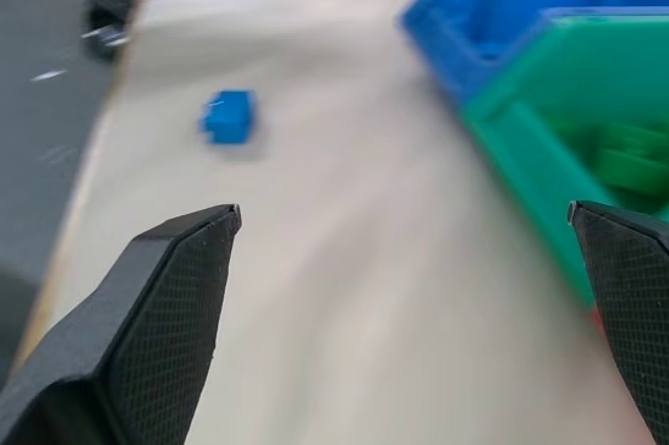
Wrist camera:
The blue block near (229,115) is approximately 0.03 m in width.
In this image, the depth of the blue block near (229,115) is roughly 0.26 m.
